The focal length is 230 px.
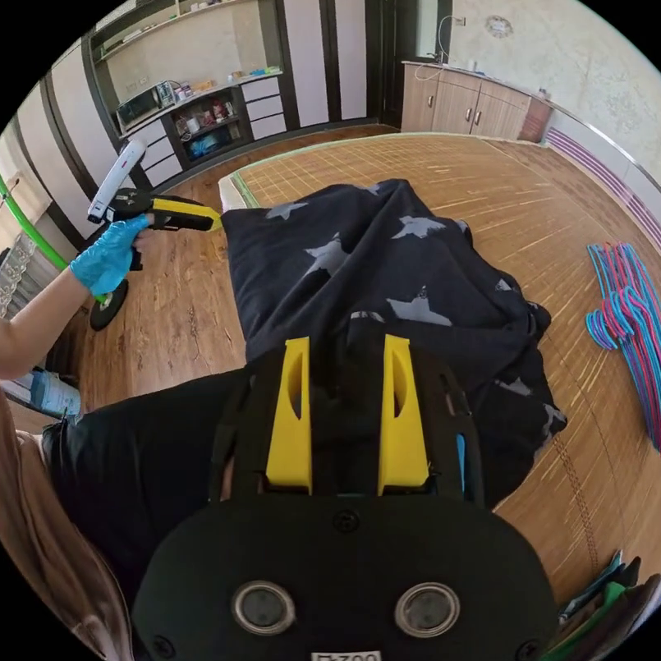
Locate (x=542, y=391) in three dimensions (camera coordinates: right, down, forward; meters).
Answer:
(0.229, 0.063, 0.178)

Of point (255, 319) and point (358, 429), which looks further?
point (255, 319)

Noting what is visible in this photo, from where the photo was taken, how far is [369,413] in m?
0.187

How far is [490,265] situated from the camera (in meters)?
0.270

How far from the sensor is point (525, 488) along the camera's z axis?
15.4 centimetres

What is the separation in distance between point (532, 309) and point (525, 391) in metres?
0.114

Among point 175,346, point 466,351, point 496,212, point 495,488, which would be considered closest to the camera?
point 495,488

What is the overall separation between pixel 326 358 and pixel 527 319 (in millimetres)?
234

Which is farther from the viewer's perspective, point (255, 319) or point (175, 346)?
point (175, 346)

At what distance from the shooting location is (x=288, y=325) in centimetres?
23.0

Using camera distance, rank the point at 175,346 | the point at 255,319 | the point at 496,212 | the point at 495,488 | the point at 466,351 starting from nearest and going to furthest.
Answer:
the point at 495,488 < the point at 466,351 < the point at 255,319 < the point at 496,212 < the point at 175,346

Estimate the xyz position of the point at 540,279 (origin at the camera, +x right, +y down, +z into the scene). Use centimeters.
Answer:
(34.8, -9.1, 28.0)

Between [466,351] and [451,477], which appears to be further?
[466,351]

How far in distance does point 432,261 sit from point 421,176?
1.079 ft

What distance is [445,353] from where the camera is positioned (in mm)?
212

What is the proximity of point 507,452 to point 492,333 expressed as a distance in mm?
126

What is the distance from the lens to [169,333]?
0.956 metres

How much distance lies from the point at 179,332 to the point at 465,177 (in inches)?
48.03

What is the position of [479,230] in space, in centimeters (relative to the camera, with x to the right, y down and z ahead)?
(26.4, -18.4, 33.8)

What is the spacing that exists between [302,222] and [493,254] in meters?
0.308

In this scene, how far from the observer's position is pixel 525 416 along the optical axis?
0.552 ft

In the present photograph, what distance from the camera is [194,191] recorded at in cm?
171.3

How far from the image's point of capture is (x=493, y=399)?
183 mm
